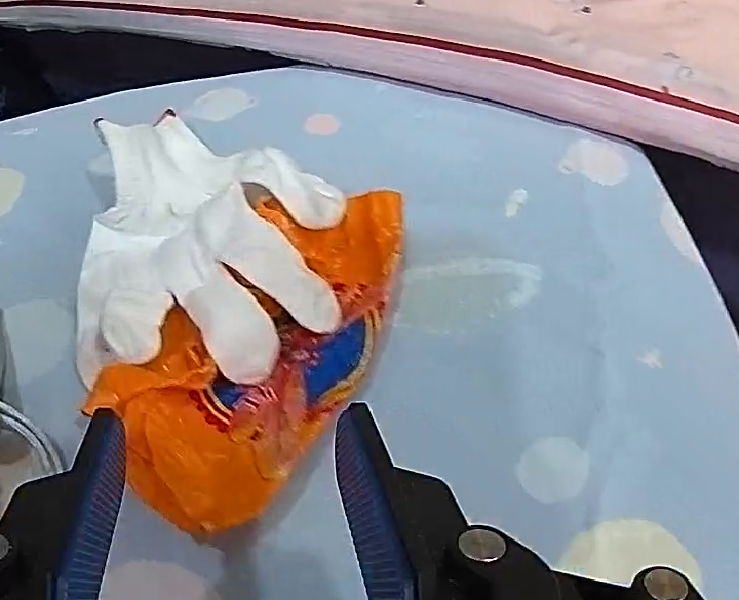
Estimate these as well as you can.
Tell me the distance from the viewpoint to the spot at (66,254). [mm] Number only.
279

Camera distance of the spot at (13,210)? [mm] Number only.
302

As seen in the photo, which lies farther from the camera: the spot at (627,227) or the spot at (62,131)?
spot at (62,131)

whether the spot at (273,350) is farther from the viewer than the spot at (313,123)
no

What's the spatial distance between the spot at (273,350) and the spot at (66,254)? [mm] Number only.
130

